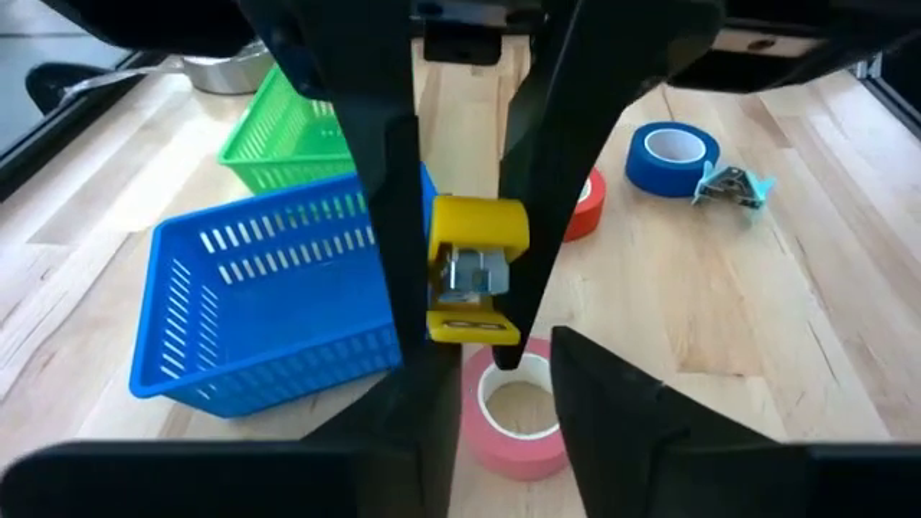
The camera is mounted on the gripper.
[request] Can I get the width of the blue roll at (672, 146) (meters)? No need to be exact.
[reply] I'd estimate 0.05 m.
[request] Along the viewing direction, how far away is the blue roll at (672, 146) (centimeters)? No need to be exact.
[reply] I'd estimate 35 cm.
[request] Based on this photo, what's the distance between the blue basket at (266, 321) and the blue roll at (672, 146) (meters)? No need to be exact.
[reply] Roughly 0.31 m.
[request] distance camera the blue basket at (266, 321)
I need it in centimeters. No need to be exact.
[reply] Depth: 28 cm.
